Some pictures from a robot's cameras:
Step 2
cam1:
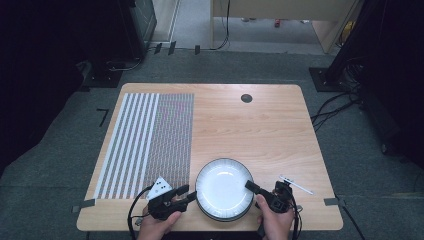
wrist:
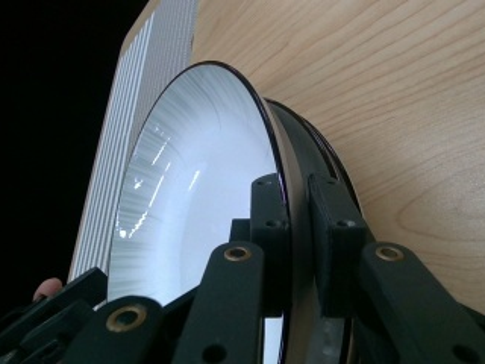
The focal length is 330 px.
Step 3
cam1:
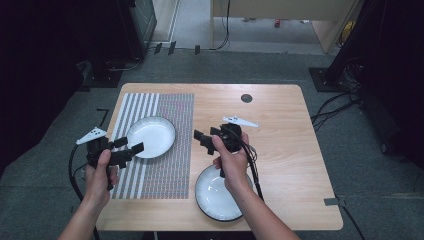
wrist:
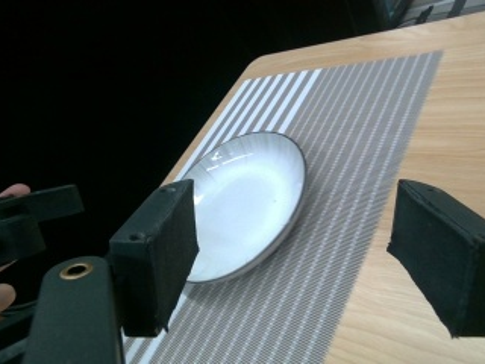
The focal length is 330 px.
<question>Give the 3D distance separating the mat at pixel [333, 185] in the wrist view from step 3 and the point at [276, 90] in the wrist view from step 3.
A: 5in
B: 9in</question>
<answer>B</answer>
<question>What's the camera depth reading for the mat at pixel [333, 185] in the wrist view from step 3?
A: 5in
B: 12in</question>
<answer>B</answer>
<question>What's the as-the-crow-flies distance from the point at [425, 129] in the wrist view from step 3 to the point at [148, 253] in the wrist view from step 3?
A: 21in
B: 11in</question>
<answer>B</answer>
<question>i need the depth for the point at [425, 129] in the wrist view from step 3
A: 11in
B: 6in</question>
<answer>A</answer>
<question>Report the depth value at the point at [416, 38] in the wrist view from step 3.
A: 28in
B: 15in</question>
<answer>B</answer>
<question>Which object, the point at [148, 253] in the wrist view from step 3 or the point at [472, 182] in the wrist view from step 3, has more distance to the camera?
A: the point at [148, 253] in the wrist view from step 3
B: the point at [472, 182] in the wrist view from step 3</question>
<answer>B</answer>
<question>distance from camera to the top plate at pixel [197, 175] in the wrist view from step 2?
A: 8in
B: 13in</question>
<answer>A</answer>
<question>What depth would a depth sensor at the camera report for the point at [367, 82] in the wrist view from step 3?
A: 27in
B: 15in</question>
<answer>B</answer>
